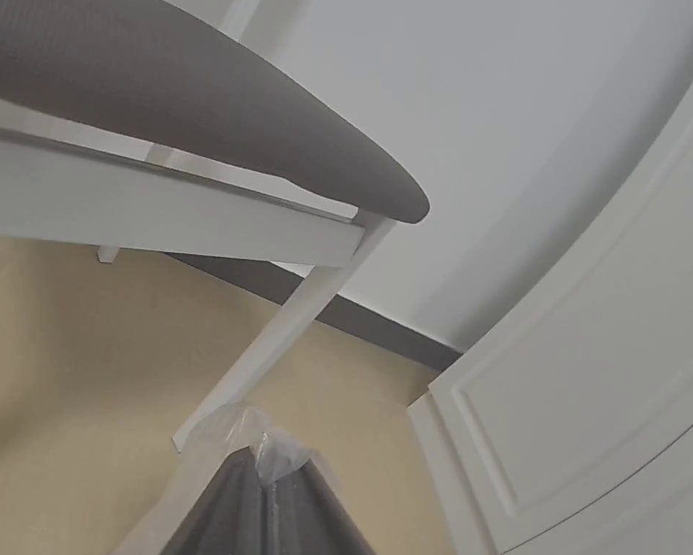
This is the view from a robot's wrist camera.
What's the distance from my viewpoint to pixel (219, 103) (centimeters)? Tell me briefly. 11.8 centimetres or so.
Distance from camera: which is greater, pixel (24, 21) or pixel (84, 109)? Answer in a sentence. The more distant is pixel (84, 109).
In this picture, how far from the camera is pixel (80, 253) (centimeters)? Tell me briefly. 56.1 centimetres, roughly.
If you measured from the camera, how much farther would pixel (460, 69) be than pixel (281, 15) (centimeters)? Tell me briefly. 14.1 centimetres more distance.
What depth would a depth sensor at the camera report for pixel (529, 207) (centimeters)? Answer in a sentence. The camera is 93.4 centimetres from pixel (529, 207).
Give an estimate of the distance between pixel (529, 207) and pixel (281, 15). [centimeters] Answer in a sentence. They're about 73.6 centimetres apart.
